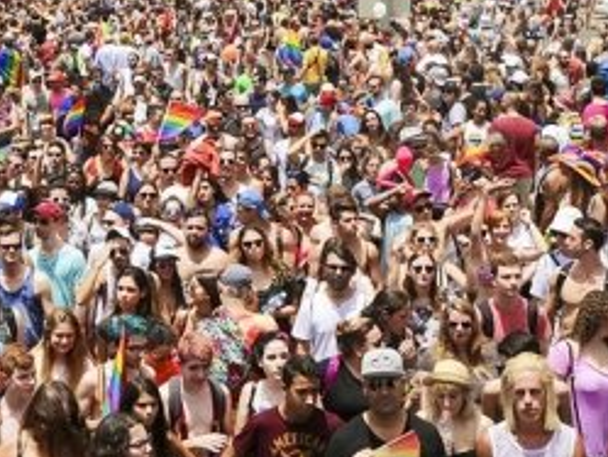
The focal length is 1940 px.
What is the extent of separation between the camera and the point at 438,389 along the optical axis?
24.7 ft

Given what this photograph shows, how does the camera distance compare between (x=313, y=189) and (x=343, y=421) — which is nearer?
(x=343, y=421)

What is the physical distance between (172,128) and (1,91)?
726 cm

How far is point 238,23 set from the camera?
37.0 meters

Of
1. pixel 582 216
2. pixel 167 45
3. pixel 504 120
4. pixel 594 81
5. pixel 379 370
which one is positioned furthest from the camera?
pixel 167 45

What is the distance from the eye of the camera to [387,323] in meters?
8.77

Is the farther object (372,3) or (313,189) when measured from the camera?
(372,3)

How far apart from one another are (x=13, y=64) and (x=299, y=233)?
44.3ft

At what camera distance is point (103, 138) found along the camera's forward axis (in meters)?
16.7

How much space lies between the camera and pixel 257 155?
16680 millimetres

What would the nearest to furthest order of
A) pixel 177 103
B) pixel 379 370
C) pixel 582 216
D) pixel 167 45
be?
pixel 379 370 → pixel 582 216 → pixel 177 103 → pixel 167 45

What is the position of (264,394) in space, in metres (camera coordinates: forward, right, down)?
(7.80, -0.16, 0.67)

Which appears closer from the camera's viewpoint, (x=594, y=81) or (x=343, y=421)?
(x=343, y=421)

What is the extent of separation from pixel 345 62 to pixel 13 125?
25.0 feet

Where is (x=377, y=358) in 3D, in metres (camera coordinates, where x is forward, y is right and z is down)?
(7.03, 0.26, 0.47)

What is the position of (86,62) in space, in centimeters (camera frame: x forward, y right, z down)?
(2731, -307, -235)

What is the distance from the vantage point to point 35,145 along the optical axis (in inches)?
617

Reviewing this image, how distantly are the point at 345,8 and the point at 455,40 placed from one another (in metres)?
15.4

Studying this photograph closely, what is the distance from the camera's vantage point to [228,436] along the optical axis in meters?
7.89

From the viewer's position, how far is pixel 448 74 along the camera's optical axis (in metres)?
22.9

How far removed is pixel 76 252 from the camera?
11.3 meters

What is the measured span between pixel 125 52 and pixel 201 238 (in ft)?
50.2

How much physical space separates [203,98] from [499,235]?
13.8 meters
